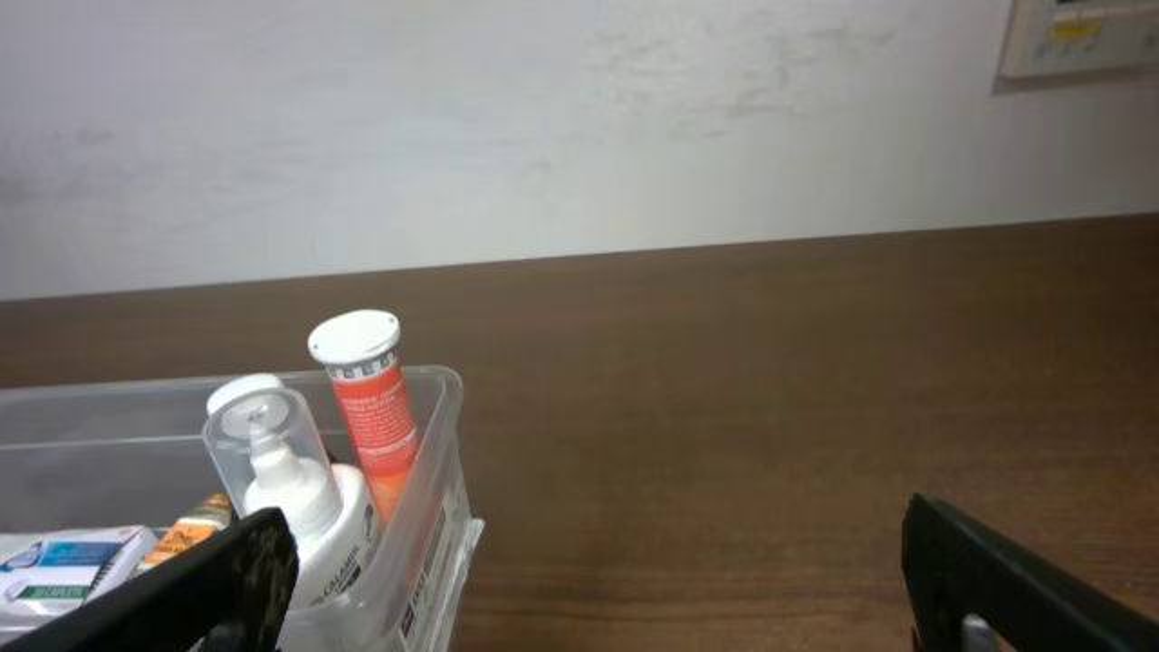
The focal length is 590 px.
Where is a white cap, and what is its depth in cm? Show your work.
Location: (352, 337)
Endpoints: (311, 350), (399, 324)
Size in pixels = sqrt((399 - 311)**2 + (350 - 324)**2) = 92 px
Actual size ~ 3.4 cm
Depth = focal length * actual size / size in pixels = 590 * 3.4 / 92 = 21.8 cm
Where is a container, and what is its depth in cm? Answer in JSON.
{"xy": [105, 462], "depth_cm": 31.4}
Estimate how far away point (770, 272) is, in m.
0.546
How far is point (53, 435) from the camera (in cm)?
30.7
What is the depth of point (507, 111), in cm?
56.2
